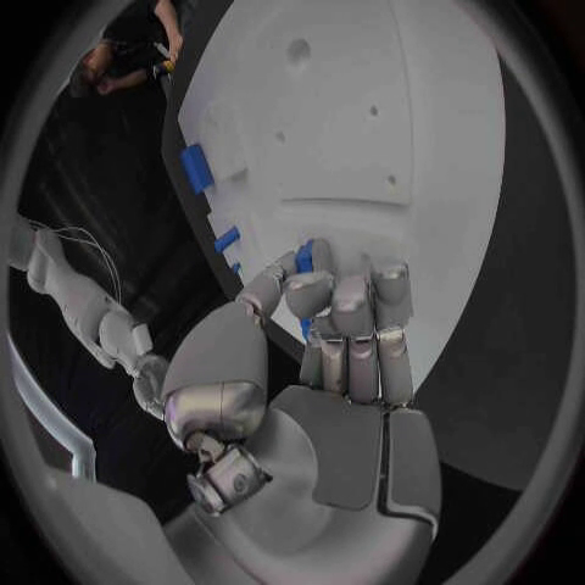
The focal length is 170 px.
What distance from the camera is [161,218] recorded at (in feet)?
2.531

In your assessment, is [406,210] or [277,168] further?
[277,168]

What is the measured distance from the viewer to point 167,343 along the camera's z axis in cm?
112.6

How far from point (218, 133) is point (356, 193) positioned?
0.147 metres

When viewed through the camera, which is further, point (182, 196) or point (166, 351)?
point (166, 351)

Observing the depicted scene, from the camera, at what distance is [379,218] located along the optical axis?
0.316 feet

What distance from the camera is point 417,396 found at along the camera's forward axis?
0.524 feet

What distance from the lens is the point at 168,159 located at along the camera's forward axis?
35.9 cm

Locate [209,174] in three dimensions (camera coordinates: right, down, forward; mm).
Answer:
(-131, -143, 212)

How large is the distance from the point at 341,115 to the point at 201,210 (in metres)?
0.402

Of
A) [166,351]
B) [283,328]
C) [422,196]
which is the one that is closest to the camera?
[422,196]

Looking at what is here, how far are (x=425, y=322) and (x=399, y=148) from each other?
10.1cm

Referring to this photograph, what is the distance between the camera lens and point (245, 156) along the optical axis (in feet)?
0.487

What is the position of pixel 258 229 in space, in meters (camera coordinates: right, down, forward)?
(-0.046, -0.064, 0.206)

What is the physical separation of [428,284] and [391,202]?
50 millimetres

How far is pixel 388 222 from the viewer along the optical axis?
0.093 metres

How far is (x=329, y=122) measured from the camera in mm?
77
